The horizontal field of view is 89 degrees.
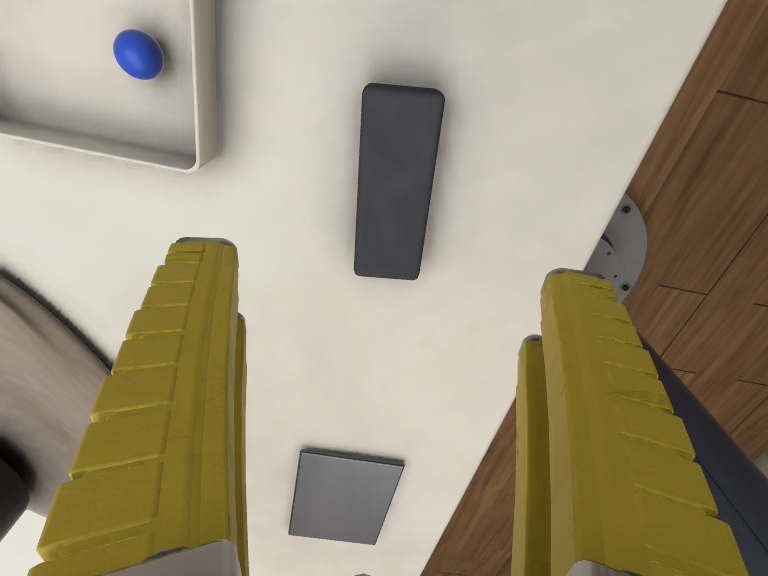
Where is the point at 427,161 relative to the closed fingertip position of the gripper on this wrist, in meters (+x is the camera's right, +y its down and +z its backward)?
(0.026, -0.088, -0.103)

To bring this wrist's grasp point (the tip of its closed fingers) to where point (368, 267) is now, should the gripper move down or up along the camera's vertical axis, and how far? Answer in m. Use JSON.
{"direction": "up", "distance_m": 0.022}

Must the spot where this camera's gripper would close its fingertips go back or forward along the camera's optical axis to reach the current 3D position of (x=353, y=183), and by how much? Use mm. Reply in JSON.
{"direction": "forward", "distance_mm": 139}

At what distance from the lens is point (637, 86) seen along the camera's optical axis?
25.1 cm

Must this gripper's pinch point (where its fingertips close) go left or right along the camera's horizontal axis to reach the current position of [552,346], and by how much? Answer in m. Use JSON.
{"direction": "right", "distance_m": 0.045}

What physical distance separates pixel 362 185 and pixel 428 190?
4.4 cm

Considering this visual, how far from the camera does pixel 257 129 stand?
0.267 meters

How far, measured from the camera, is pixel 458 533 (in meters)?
1.925

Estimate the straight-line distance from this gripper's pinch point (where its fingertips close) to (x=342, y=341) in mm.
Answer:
224

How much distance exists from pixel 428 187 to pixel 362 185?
44 millimetres

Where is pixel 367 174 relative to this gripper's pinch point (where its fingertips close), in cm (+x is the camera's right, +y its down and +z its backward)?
(-1.3, -8.1, -10.8)

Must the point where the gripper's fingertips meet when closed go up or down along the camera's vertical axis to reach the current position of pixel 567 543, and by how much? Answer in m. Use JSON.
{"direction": "down", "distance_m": 0.034}

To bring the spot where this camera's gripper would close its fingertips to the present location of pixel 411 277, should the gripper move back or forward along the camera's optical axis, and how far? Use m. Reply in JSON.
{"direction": "forward", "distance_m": 0.147}

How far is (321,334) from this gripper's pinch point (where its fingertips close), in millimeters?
223

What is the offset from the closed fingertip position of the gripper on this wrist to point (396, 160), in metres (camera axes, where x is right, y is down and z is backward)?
(0.006, -0.088, -0.103)

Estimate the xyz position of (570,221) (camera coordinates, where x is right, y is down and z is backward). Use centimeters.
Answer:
(14.2, -5.1, -29.9)

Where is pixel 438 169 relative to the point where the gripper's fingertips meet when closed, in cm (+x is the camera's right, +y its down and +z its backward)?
(3.7, -9.2, -13.3)

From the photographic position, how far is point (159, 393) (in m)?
0.074

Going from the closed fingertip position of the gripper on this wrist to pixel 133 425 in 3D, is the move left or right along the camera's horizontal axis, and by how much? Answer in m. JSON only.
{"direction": "left", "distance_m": 0.045}

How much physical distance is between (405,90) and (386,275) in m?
0.124
